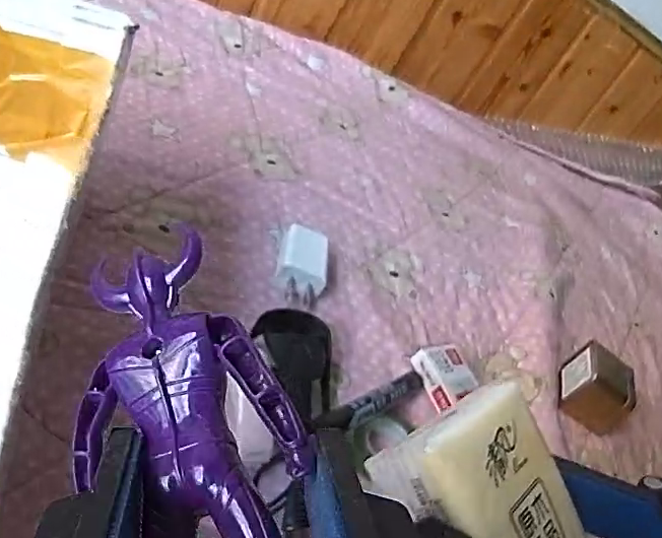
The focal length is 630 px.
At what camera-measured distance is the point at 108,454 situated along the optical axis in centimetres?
10.2

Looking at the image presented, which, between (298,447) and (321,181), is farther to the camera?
(321,181)

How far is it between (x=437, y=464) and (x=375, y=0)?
619 mm

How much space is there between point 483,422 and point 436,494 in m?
0.027

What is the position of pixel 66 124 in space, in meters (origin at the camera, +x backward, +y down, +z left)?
(-0.345, -0.088, 0.156)

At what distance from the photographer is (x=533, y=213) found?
2.172ft

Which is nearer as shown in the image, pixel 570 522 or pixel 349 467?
pixel 349 467

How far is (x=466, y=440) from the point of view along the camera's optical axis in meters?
0.152

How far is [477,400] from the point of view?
0.170m

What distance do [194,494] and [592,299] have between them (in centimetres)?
59.9

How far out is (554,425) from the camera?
430 mm

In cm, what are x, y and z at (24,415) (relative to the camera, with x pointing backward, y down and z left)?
(-26.2, 6.9, 14.1)

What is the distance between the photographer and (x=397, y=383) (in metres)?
0.377

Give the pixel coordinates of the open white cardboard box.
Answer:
[72, 212]

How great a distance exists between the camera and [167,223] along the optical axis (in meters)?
0.391

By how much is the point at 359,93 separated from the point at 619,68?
0.372 meters

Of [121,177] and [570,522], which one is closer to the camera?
[570,522]

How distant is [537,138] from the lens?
79.9 centimetres
